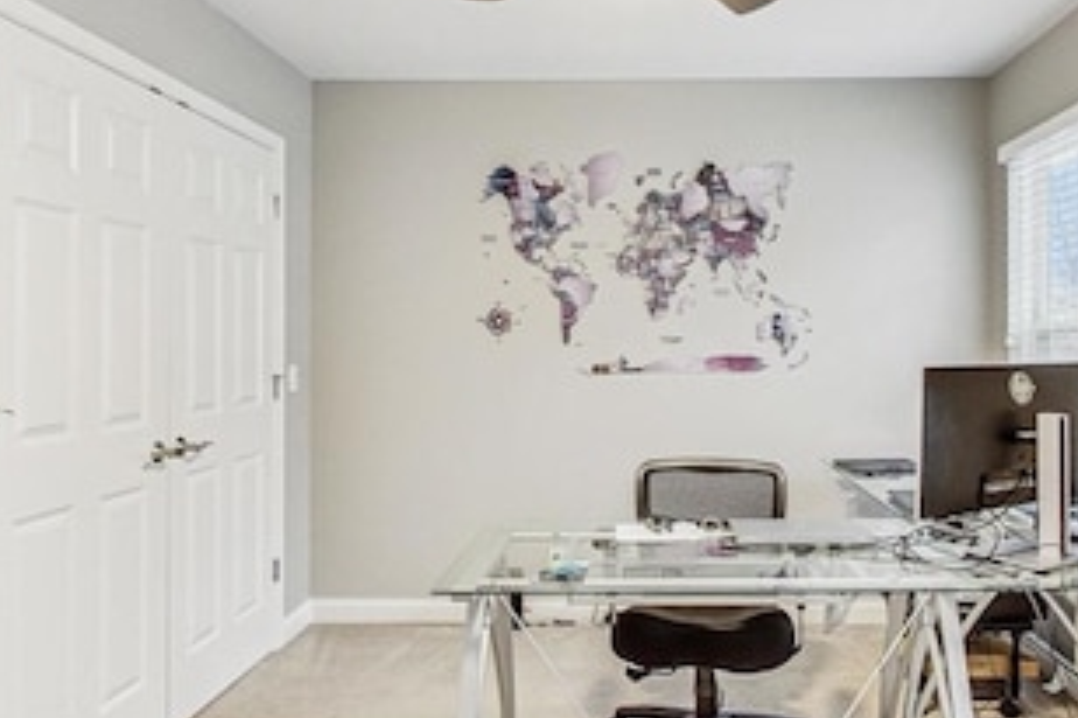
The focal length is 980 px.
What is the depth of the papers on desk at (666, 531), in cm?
274.6
